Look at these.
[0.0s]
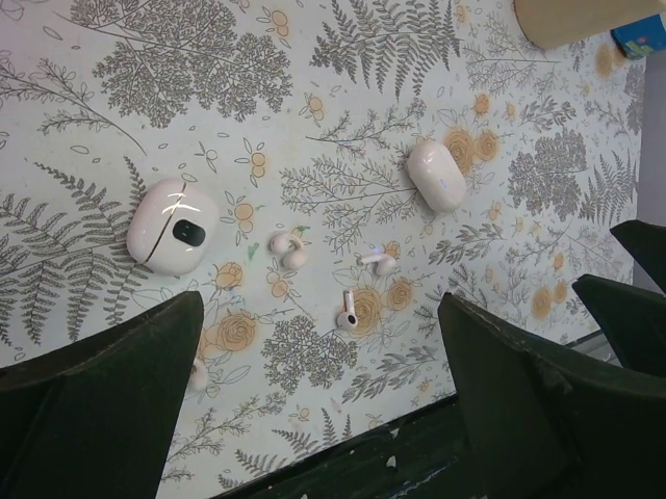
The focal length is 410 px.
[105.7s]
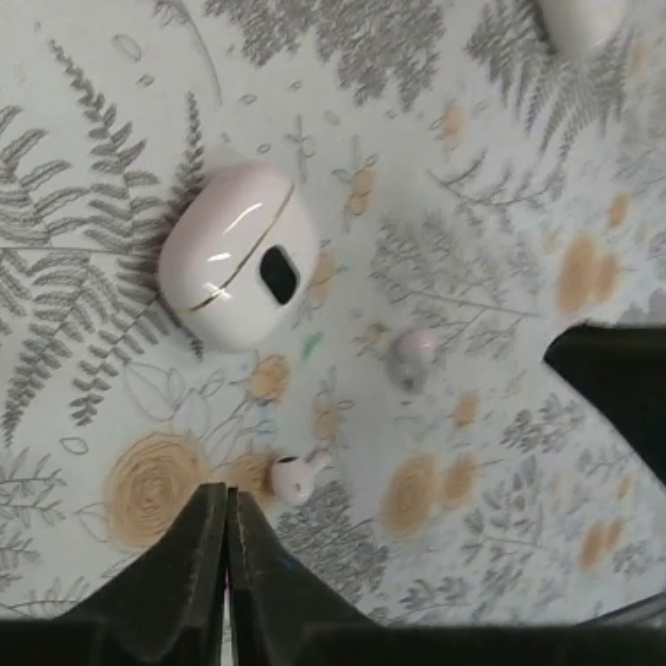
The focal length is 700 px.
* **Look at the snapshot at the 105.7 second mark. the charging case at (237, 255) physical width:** 4.3 centimetres
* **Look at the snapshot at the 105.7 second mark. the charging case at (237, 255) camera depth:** 19.3 centimetres
